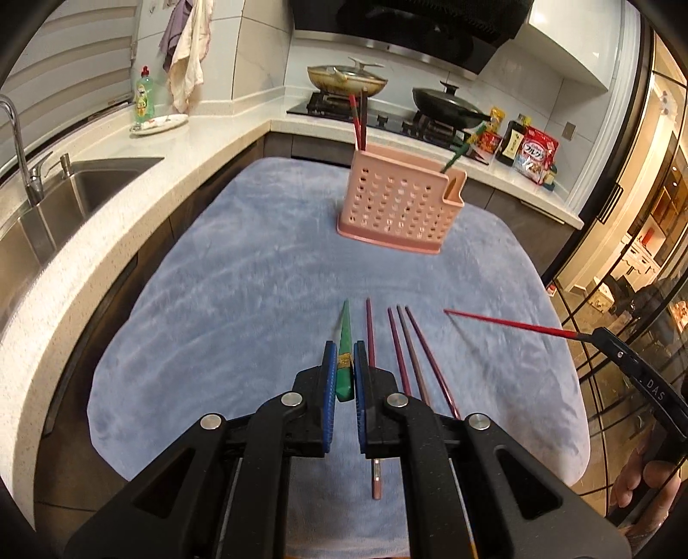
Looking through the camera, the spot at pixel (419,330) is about 323 millimeters away.
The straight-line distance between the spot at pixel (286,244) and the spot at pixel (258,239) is 43 millimeters.
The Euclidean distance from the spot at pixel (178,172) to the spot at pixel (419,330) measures 473 millimeters.
